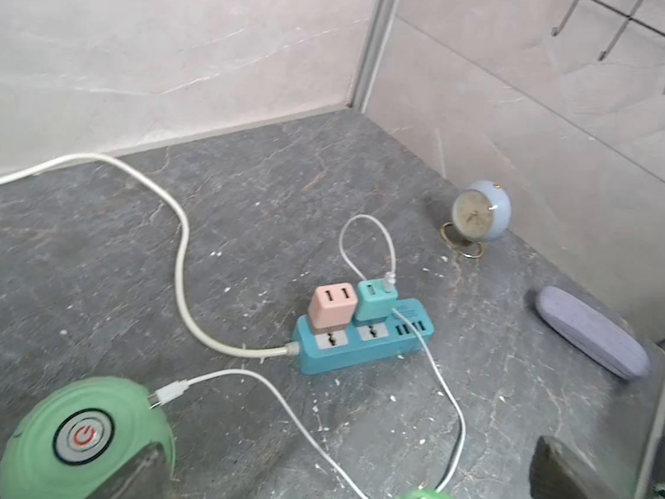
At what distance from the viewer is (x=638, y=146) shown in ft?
1.881

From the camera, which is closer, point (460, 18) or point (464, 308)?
point (464, 308)

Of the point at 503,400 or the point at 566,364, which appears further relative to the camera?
the point at 566,364

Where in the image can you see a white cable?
(169, 391)

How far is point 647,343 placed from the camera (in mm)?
583

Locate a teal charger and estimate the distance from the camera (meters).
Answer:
[375, 301], 0.403 meters

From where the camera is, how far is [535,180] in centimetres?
70.2

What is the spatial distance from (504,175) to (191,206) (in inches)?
22.31

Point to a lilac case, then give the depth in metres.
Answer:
[590,331], 0.523 metres

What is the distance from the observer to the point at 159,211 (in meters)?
0.514

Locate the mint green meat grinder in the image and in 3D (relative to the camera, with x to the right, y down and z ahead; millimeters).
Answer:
[82,449], at (-137, 103, 227)

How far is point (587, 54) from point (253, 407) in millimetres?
661

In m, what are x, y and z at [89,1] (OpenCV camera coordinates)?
(-0.285, -0.274, 0.475)

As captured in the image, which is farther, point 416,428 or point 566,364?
point 566,364

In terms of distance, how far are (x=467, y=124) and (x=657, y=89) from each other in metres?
0.300

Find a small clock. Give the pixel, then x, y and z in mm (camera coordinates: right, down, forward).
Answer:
[480,209], at (228, -58, 588)

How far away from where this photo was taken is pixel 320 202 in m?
0.612

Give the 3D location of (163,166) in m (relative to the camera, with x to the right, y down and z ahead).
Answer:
(-0.240, -0.111, 0.575)

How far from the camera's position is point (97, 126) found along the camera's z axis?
0.563 m

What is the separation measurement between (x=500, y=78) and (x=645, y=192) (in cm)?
29.4

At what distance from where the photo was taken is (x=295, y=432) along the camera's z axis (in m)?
0.371

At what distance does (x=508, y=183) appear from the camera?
74.1 cm

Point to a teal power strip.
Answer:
[357,344]
